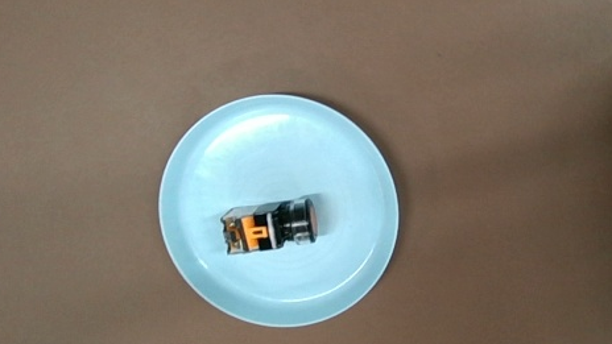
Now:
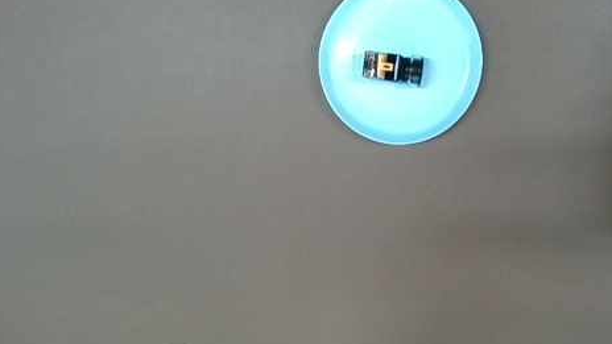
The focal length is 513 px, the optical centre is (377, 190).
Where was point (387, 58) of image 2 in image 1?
[254, 222]
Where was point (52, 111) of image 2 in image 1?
out of view
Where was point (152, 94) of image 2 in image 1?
out of view
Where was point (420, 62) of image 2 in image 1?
[304, 209]
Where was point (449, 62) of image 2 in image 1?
[349, 189]
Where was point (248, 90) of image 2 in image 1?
[91, 293]
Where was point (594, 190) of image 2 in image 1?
[600, 304]
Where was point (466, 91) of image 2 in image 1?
[386, 222]
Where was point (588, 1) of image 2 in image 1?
[524, 56]
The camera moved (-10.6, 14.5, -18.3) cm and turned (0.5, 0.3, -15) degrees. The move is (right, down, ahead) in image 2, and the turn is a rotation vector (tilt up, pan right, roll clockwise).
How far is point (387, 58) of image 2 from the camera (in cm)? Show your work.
Same point in image 1: (254, 222)
Lens distortion: small
Corrected for the turn = (254, 222) rotated by (-0.5, -0.3, 15) degrees = (246, 193)
Disparity in x = 246 - 387 = -141 px
Pixels from centre = 246 - 377 = -131 px
Depth = (focal length * move right - pixels from centre * move ahead) / disparity = (513 * (-10.6) - (-131) * (-18.3)) / (-141) = (-5437.8 - 2397.3) / (-141) = -7835.1 / (-141) = 55.6 cm
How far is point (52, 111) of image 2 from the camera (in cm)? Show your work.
Same point in image 1: out of view, so can't triangulate
Estimated depth: about 63.0 cm
